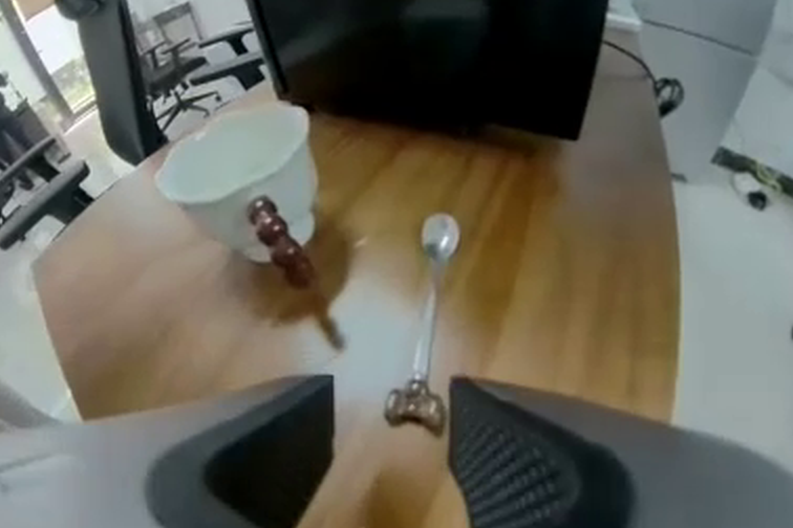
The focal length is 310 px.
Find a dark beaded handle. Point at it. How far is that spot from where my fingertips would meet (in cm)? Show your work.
Where the fingertips would meet: pixel (367, 375), depth ≈ 10.7 cm
Dark beaded handle: pixel (277, 235), depth ≈ 14.6 cm
Forward = object depth − fingertip depth = 14.6 − 10.7 = 3.9 cm
Right of the fingertips ≈ -4.5 cm
Down from the fingertips ≈ -4.9 cm
Straight-line distance = √(forward² + right² + down²) = √(3.9² + (-4.5)² + (-4.9)²) = 7.7 cm
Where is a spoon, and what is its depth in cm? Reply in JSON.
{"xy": [431, 313], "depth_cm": 18.2}
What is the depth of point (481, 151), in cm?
28.2
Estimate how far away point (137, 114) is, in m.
0.593
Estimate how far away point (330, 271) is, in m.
0.212
